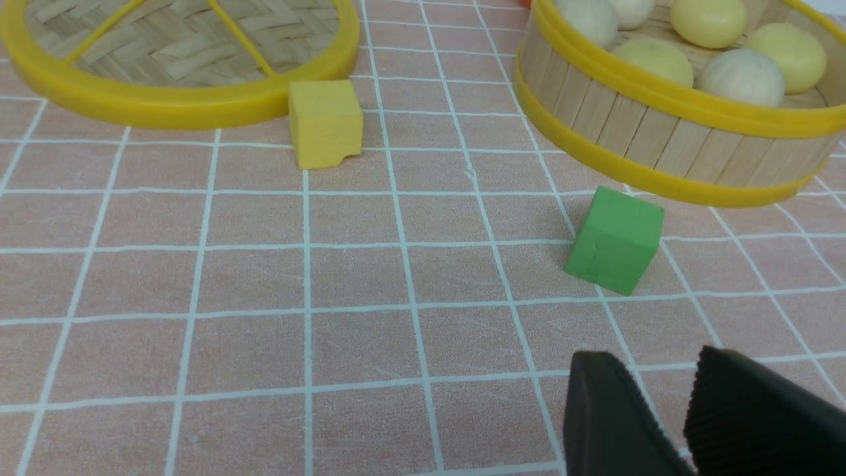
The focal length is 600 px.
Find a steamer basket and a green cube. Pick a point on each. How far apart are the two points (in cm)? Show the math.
Steamer basket: pixel (712, 151), depth ≈ 35.7 cm
Green cube: pixel (618, 237), depth ≈ 29.8 cm
Offset across the image ≈ 9.1 cm
Depth offset = 35.7 − 29.8 = 5.9 cm
Straight-line distance = √(offset across the image² + depth offset²) = √(9.1² + 5.9²) = 10.8 cm
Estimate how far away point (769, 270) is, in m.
0.36
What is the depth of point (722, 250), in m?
0.36
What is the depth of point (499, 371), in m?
0.28
